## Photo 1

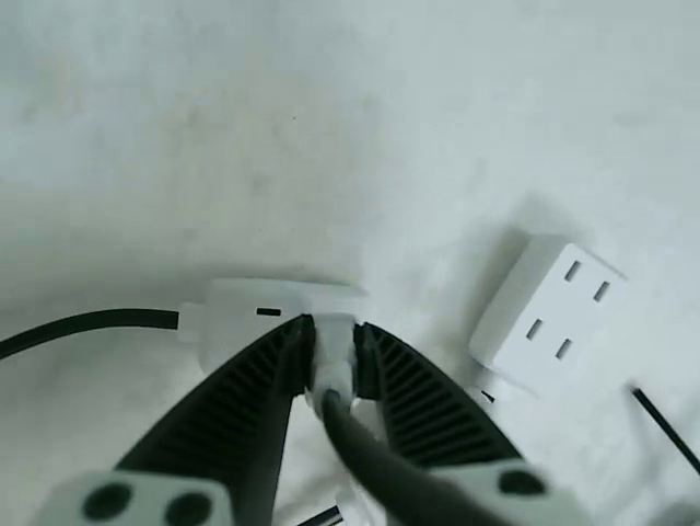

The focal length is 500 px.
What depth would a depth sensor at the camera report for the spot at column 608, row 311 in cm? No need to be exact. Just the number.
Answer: 16
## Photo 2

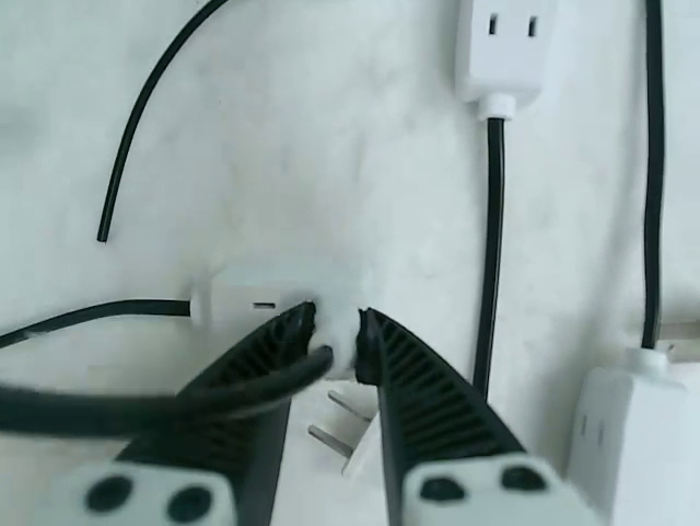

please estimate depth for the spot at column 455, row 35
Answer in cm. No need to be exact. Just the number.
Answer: 17
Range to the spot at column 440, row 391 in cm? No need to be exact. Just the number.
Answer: 10
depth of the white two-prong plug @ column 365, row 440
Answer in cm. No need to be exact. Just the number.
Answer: 16
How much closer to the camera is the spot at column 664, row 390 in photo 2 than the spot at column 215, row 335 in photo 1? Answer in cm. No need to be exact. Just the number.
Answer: 2
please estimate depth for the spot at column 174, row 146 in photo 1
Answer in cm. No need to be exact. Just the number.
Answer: 16
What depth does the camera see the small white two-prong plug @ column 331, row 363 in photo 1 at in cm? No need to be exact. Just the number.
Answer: 12
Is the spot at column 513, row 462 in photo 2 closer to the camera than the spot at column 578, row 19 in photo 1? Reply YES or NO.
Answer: YES
